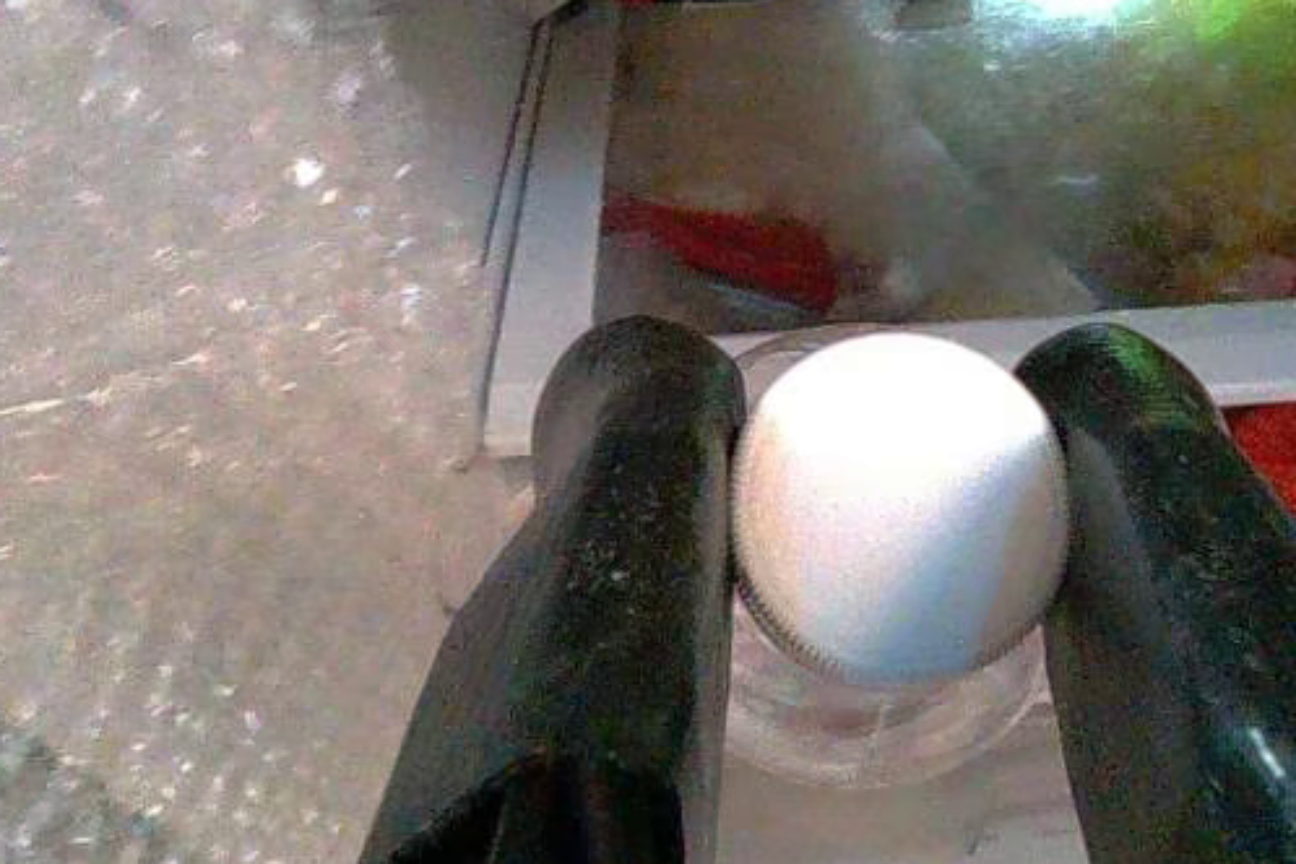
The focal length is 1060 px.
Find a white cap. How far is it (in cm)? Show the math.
Position in the image: (896, 467)
Edge pixels: (900, 334), (900, 680)
Size in pixels = 680 - 334 = 346 px
Real size ≈ 2.8 cm
Distance = focal length · real size / size in pixels = 1060 · 2.8 / 346 = 8.6 cm
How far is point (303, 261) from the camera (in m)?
0.160
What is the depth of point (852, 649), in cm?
8.1
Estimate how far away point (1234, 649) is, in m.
0.060
